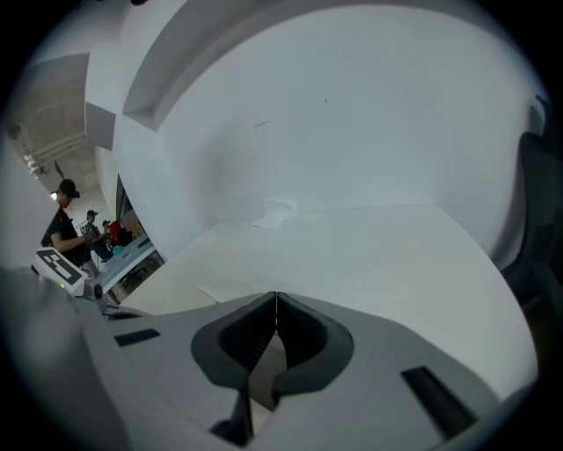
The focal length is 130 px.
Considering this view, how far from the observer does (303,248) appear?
0.264 m

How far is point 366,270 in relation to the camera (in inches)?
6.86

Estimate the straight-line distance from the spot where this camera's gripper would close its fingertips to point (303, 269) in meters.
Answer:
0.125

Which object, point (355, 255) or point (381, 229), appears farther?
point (381, 229)

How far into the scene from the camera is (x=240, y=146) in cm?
36.5

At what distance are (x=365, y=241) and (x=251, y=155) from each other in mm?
376

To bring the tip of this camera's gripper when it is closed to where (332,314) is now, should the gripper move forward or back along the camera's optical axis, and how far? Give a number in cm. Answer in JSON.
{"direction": "back", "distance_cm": 3.8}

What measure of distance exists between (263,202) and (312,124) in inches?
10.68

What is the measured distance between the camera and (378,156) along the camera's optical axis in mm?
249

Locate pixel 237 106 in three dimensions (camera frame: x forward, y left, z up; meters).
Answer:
(0.297, 0.124, 0.344)

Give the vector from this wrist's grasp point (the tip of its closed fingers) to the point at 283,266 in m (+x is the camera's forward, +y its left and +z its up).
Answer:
(0.133, -0.012, -0.023)

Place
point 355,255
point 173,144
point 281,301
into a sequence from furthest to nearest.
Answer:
point 173,144 > point 355,255 > point 281,301

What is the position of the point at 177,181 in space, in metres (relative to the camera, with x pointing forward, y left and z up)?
(0.568, 0.537, 0.230)

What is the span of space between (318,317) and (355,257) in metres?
0.173

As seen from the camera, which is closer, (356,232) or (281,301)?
(281,301)

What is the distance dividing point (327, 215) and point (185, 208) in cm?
71.4

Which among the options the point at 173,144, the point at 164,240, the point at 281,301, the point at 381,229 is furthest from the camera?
the point at 164,240

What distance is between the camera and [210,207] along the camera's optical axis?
56.0 cm

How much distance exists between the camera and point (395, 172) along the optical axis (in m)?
0.248

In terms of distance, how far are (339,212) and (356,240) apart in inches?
4.76

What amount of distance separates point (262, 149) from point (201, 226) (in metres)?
0.561

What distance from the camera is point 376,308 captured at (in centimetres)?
12.4

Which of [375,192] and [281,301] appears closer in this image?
[281,301]

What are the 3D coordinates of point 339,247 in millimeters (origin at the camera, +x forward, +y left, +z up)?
(237, -111, -41)

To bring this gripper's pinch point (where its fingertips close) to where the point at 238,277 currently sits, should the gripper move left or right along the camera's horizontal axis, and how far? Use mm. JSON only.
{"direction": "left", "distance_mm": 76}

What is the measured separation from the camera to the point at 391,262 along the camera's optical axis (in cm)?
16.7

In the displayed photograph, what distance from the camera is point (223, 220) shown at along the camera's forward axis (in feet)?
1.860
